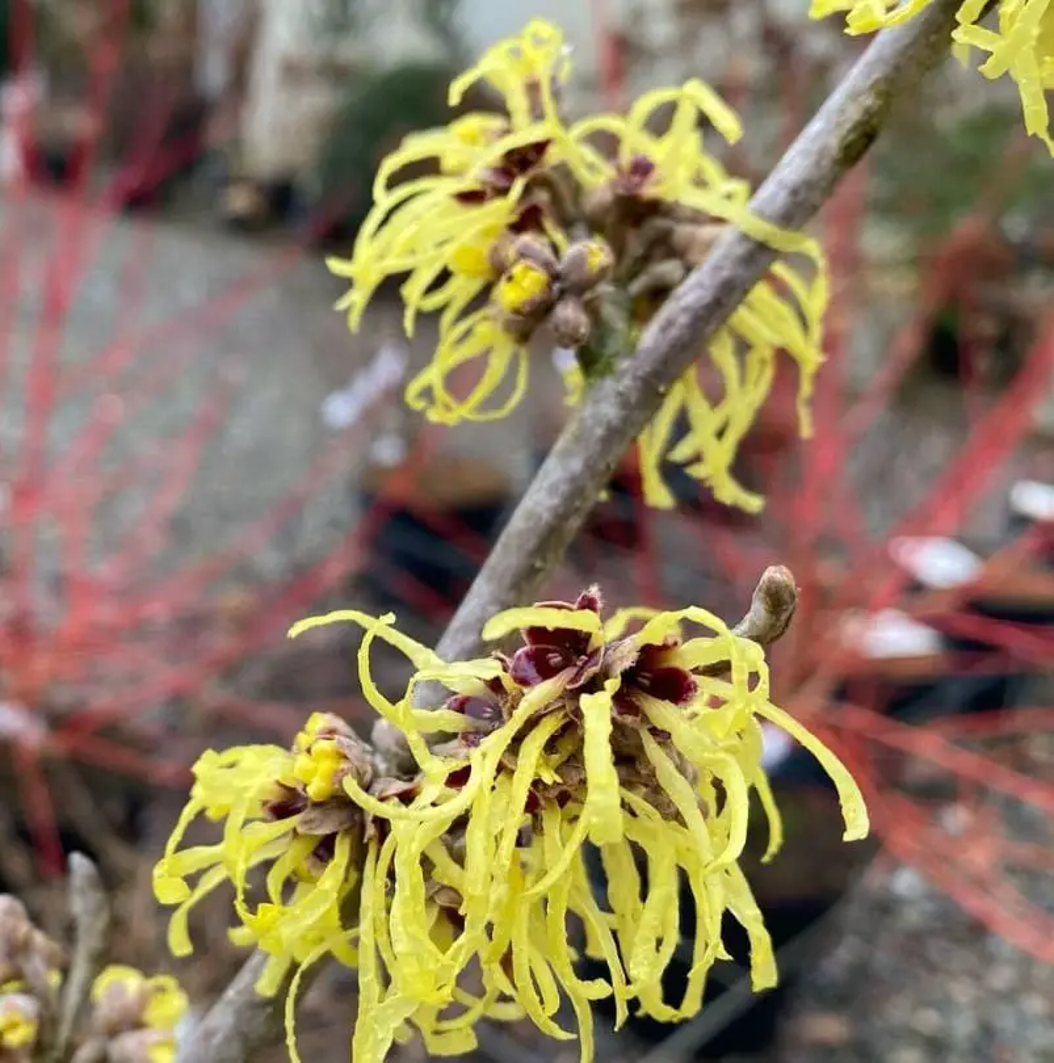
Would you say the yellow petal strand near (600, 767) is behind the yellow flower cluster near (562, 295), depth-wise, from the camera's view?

No

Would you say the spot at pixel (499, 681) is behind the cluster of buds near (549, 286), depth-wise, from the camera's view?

No

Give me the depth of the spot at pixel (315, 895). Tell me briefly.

Depth: 6.6 inches.

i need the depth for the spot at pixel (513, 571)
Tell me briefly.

About 7.0 inches from the camera.

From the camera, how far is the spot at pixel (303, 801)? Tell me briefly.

Looks like 6.8 inches.

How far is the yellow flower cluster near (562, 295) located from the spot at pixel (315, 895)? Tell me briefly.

They're about 2.4 inches apart.

